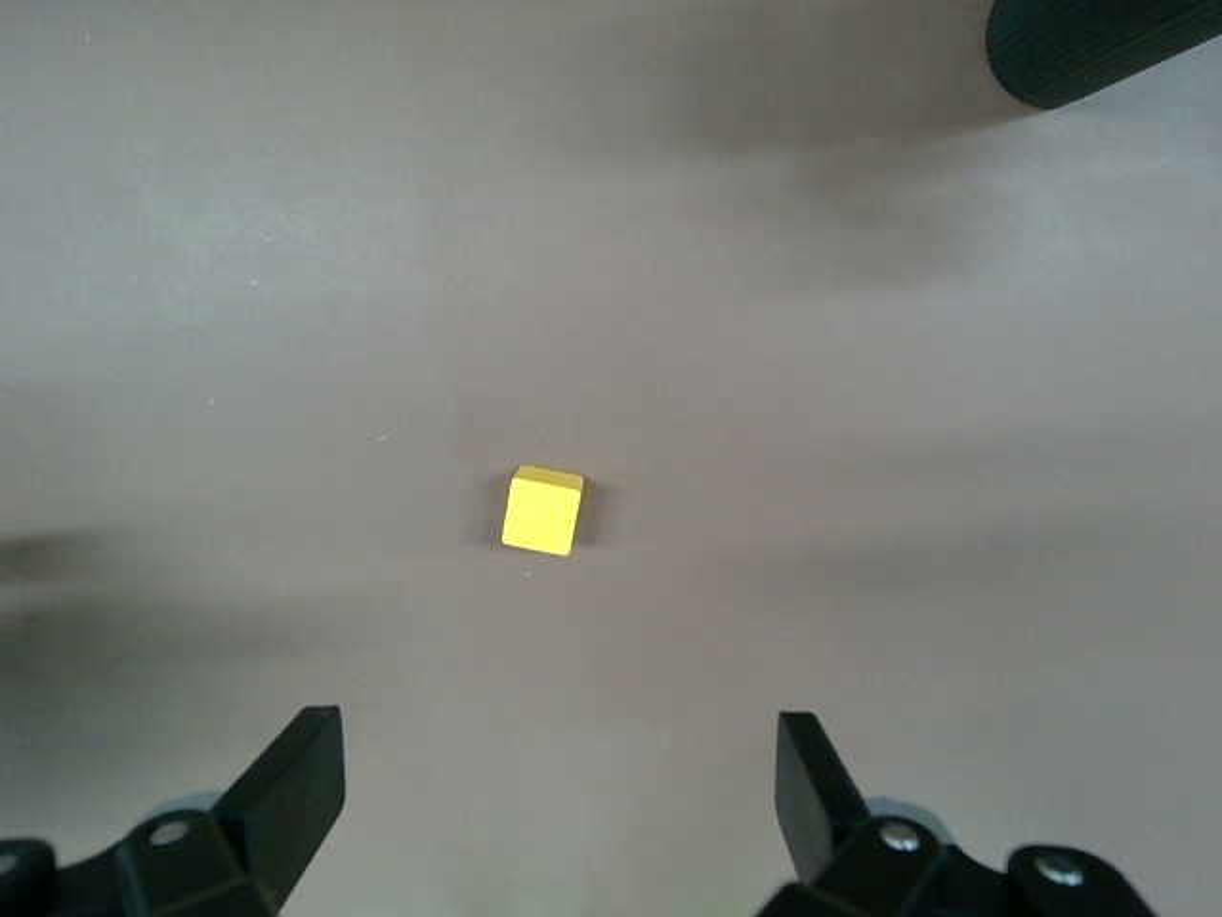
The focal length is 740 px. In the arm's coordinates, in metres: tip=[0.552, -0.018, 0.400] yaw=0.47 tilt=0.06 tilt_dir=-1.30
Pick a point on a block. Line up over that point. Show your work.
Block: pixel (541, 511)
Where the gripper would land: (601, 449)
Gap right in the image ≈ -0.043 m
Gap up in the image ≈ -0.036 m
Image right, in the arm's axes = (cos(yaw), sin(yaw)) = (cos(0.47), sin(0.47)) = (0.892, 0.453)
Image up, in the arm's axes = (-sin(yaw), cos(yaw)) = (-0.453, 0.892)
Move = gap right × image right + gap up × image up = -0.043 × (0.892, 0.453) + (-0.036) × (-0.453, 0.892) = (-0.022, -0.052) m
New position = tip + move = (0.552, -0.018) + (-0.022, -0.052) = (0.530, -0.070) m
Length of the move = √((-0.022)² + (-0.052)²) = 0.056 m
Lined up before the move (within 0.02 m)? 0.056 ≥ 0.02, so no
